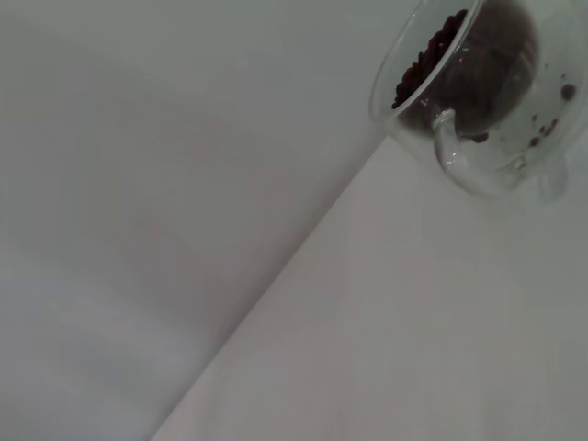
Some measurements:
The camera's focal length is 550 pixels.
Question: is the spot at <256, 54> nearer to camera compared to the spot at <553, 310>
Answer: No.

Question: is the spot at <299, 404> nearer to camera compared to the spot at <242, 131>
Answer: Yes.

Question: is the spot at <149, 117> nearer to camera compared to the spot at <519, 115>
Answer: No.

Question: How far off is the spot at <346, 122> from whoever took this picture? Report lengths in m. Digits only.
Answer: 0.507

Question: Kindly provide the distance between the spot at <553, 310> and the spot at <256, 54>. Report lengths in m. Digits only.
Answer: 0.327

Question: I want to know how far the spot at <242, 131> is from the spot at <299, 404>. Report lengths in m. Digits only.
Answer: 0.243

